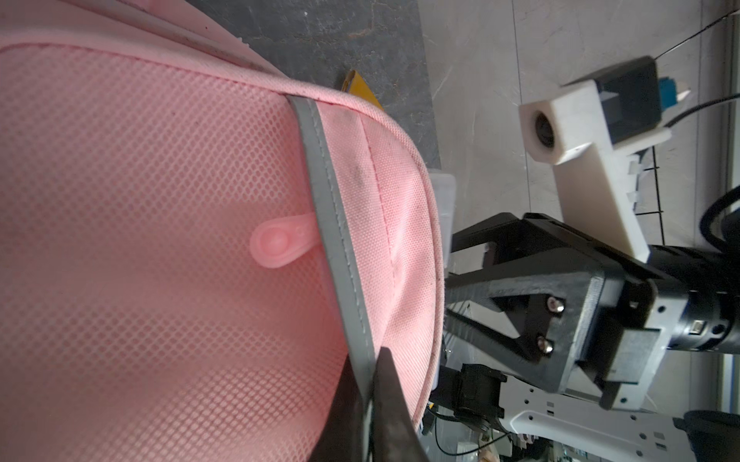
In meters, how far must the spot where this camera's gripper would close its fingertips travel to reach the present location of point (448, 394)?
0.461

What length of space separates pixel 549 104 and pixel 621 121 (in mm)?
31

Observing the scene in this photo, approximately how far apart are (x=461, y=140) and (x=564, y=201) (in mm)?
547

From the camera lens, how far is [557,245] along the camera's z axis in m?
0.141

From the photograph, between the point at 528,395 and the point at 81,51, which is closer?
the point at 81,51

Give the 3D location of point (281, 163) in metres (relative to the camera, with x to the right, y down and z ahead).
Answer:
(-0.030, -0.018, 0.089)

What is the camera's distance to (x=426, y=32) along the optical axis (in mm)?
644

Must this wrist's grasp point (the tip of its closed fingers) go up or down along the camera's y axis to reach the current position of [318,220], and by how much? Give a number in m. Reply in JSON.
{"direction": "up", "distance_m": 0.050}

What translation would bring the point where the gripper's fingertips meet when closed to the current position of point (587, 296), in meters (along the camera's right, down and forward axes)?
(0.095, -0.020, 0.018)

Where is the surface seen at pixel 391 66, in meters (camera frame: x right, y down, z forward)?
(0.040, -0.263, 0.475)

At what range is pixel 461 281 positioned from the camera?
0.134 metres

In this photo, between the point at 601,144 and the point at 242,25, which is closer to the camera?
the point at 601,144

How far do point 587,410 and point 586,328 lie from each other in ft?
1.161

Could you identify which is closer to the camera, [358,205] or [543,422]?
[358,205]

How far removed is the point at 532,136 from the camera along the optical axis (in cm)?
14.6

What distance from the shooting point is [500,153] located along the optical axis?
62.0cm

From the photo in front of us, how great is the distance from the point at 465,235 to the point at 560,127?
0.263 feet

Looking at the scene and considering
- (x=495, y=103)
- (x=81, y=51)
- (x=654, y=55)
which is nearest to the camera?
(x=81, y=51)

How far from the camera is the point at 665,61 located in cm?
43.8

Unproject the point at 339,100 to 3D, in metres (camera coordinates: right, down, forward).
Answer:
(-0.011, -0.042, 0.098)

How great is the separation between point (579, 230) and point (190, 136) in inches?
7.67

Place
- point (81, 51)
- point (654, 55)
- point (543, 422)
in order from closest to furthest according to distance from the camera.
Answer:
point (81, 51), point (543, 422), point (654, 55)

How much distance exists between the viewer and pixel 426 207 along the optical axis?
4.87 inches

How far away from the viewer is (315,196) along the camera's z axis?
0.084m

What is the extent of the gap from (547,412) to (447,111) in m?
0.598

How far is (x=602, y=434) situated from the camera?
1.059 feet

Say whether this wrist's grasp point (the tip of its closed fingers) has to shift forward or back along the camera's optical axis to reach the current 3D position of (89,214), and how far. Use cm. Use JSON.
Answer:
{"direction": "back", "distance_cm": 2.8}
